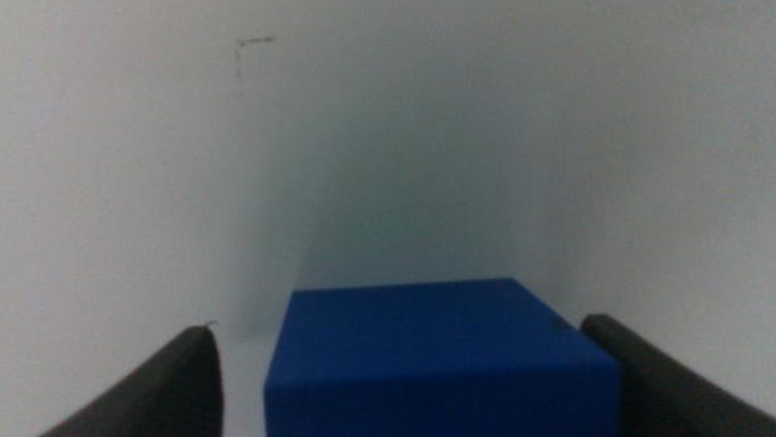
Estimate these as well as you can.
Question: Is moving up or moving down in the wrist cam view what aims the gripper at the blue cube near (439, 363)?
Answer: up

